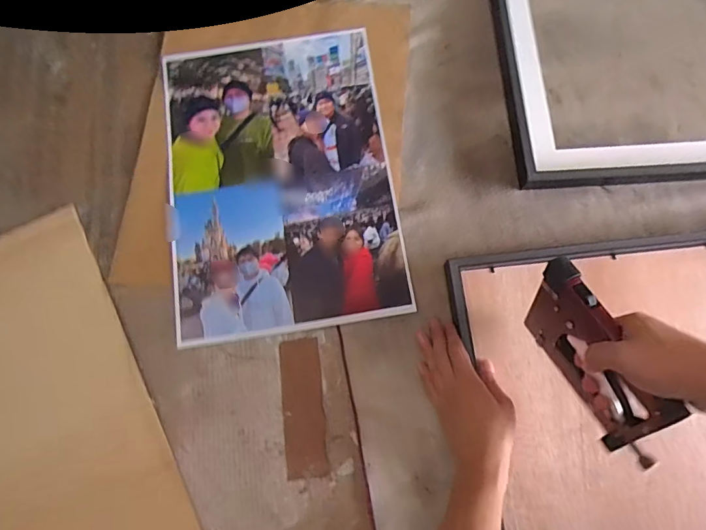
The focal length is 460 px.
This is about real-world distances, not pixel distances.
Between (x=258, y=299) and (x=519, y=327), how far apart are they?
32.3 cm

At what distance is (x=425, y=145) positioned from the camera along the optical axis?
2.048 feet

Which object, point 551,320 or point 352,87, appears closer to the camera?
point 551,320

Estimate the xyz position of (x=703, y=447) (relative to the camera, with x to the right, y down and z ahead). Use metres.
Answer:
(0.396, 0.206, 0.518)

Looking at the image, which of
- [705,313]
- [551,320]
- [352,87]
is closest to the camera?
[551,320]

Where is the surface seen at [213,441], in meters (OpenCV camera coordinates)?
(-0.166, 0.210, 0.546)

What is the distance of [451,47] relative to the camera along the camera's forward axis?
25.96 inches

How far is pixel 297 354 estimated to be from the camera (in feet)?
1.861

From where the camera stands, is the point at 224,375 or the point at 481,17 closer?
the point at 224,375

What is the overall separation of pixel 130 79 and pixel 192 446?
522 mm

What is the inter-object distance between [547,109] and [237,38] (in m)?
0.452

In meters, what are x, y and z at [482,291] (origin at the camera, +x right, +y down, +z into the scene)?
(0.159, 0.032, 0.563)

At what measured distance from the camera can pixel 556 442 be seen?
52.3 cm

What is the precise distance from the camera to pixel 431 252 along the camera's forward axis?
0.586m

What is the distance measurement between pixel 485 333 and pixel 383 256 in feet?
0.509

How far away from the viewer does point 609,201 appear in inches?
23.67

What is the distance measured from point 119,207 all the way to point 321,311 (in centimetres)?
30.7

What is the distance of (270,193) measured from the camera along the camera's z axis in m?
0.621

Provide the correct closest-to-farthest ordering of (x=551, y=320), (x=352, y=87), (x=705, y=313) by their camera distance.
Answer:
(x=551, y=320), (x=705, y=313), (x=352, y=87)

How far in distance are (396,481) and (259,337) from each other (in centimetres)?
23.4

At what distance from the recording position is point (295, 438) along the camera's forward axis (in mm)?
545

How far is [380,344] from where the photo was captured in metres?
0.564

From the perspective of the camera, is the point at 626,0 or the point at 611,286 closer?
the point at 611,286
